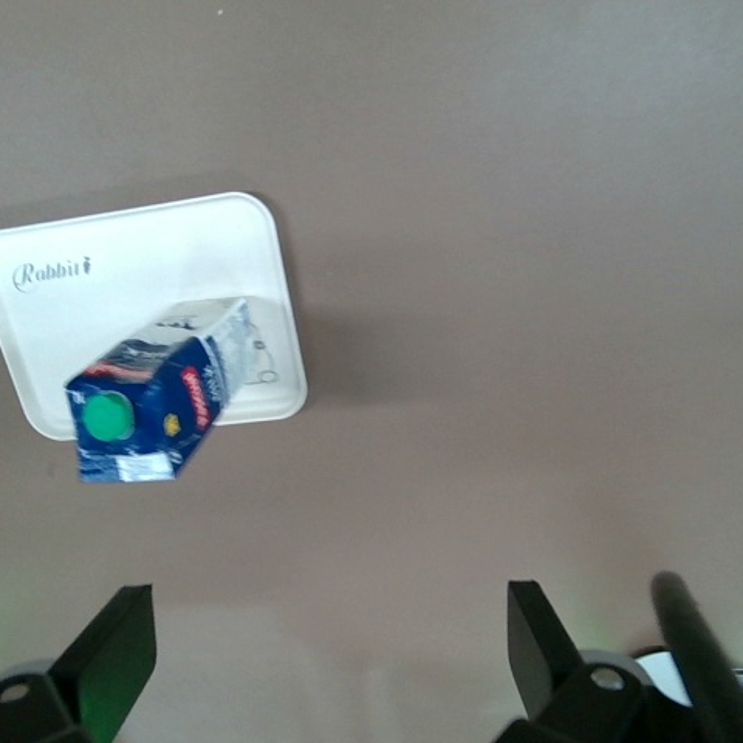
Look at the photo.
In the plane at right angles to the fingers, the tool must move to align with the green cap by 159 mm left and 5 mm up.
Projected onto the approach axis, the distance from the fingertips to the green cap comes to 229 mm.
